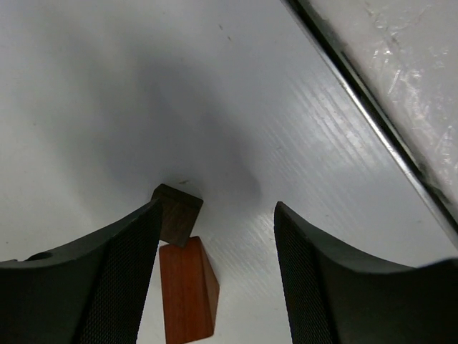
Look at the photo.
On screen, must the reddish-brown wedge move down or up to reach the dark brown cube @ 177,213? Return JSON. Answer: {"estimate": "up"}
Is the gripper located right or left of the dark brown cube @ 177,213 in the camera view? Return JSON. Answer: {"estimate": "right"}
Is the reddish-brown wedge right or left of the gripper's fingertips from this viewpoint? Return JSON. Answer: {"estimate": "left"}
